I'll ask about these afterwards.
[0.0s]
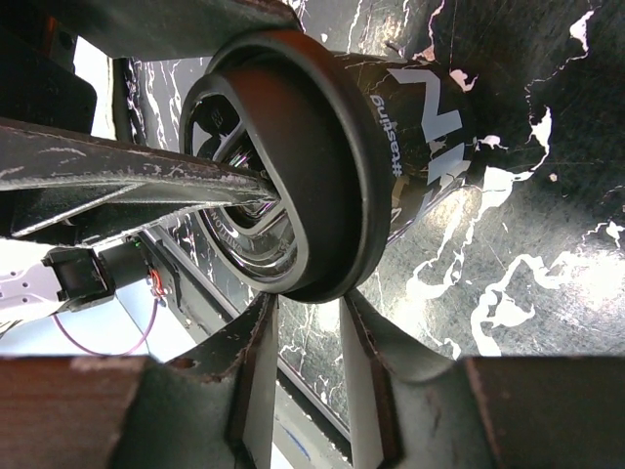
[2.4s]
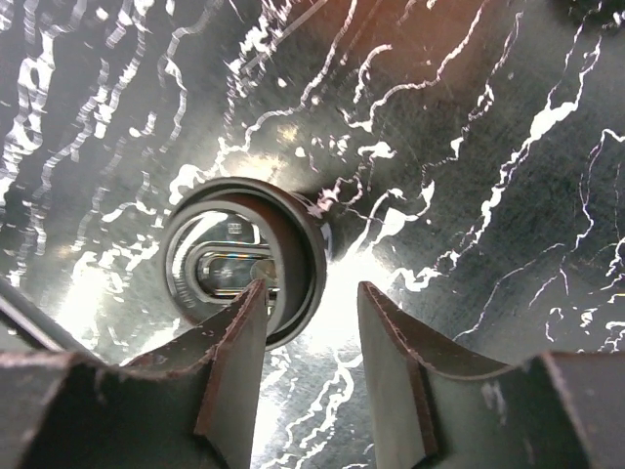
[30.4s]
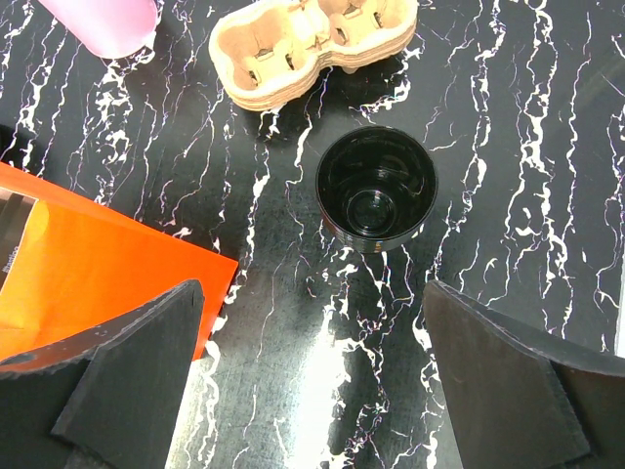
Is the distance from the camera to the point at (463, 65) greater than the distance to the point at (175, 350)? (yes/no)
yes

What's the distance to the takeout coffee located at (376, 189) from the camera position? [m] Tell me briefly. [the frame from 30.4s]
Maybe 0.362 meters.

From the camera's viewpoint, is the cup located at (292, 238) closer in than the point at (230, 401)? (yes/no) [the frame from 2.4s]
no

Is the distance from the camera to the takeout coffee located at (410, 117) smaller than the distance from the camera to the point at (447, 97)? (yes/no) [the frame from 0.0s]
yes

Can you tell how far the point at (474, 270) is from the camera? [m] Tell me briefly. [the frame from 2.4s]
Somewhere near 0.251 meters.

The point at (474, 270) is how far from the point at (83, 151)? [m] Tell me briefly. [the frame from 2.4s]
Estimated: 0.317 meters.

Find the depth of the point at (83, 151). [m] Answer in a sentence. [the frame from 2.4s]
I'd say 0.313 meters.

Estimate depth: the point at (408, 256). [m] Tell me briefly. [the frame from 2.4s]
Maybe 0.260 meters.

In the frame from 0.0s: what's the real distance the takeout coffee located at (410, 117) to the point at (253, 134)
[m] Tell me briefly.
Close to 0.056 meters.

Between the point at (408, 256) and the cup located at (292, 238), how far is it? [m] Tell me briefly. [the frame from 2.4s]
0.115 meters or so.

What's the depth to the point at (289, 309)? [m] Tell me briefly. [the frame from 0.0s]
Roughly 0.339 meters from the viewpoint.

